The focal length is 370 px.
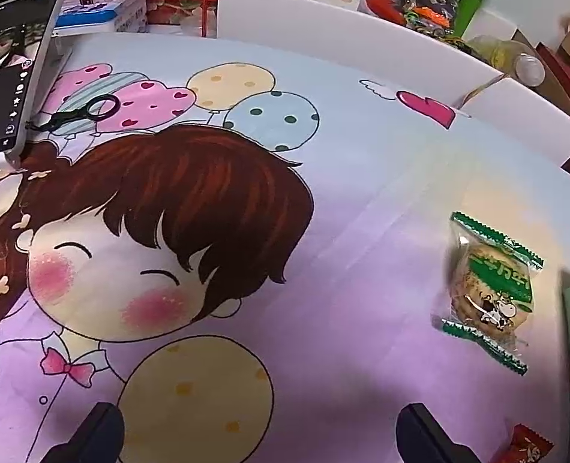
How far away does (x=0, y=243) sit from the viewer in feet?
0.49

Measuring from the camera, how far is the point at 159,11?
1.368ft

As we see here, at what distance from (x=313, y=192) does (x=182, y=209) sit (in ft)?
0.23

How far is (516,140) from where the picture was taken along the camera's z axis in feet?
0.98

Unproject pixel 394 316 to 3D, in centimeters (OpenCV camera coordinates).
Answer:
(5.3, 3.9, 16.9)

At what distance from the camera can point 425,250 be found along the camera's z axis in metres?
0.20

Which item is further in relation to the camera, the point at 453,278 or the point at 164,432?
the point at 453,278

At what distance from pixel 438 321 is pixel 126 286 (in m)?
0.15

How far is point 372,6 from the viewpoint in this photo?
1.357 feet

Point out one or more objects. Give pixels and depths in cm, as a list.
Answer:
- biscuit [491,291]: 16.9 cm
- candy [521,450]: 12.9 cm

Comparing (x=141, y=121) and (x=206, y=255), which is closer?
(x=206, y=255)

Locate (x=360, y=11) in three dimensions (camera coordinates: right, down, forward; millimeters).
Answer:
(102, -294, 415)

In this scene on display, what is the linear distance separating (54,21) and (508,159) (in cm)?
37.4

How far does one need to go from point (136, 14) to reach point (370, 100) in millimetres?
314

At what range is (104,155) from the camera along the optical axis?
0.19 metres

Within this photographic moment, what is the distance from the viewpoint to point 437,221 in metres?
0.21

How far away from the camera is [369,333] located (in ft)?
0.53

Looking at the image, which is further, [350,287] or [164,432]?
[350,287]
